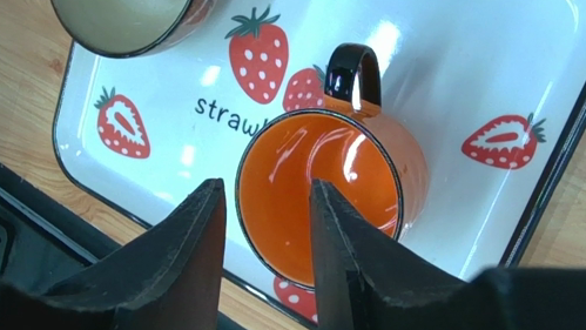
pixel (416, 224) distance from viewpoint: 32 cm
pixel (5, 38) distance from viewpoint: 45 cm
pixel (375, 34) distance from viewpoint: 31 cm
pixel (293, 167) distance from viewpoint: 30 cm
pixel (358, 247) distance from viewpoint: 9 cm
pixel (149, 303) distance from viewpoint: 6 cm
